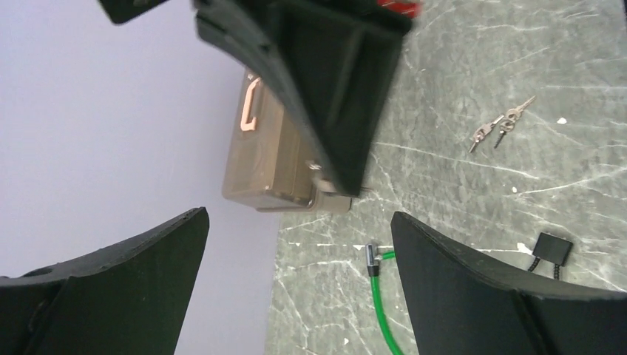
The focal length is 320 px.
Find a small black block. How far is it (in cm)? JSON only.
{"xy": [551, 249], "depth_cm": 38.1}
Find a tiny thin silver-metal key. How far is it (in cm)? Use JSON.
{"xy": [508, 123], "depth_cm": 47.0}
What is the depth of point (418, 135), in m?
0.588
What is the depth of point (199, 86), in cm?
75.7
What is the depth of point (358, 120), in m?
0.162
